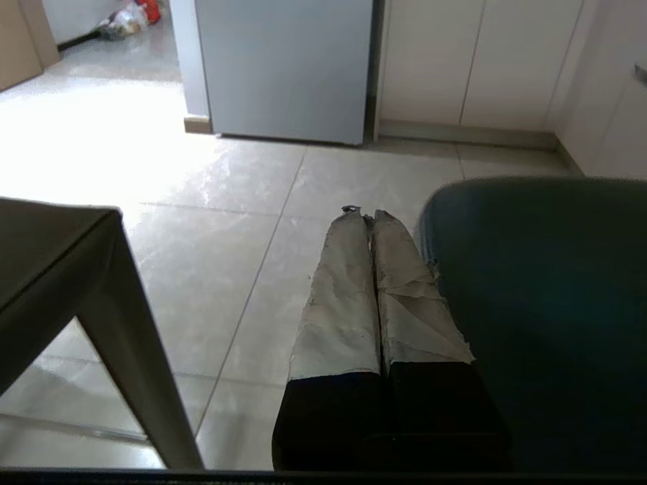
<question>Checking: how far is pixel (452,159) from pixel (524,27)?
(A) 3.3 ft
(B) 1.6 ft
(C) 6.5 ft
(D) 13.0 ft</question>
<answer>B</answer>
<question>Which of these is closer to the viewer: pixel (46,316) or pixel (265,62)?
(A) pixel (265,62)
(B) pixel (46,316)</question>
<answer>B</answer>
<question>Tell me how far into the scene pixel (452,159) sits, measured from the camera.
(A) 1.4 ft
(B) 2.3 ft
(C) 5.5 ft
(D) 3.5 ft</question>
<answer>C</answer>
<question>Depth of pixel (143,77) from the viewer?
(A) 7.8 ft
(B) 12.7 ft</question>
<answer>A</answer>
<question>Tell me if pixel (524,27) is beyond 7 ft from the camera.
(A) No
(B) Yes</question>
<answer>A</answer>
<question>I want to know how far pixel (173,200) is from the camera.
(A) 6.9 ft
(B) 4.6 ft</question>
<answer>B</answer>
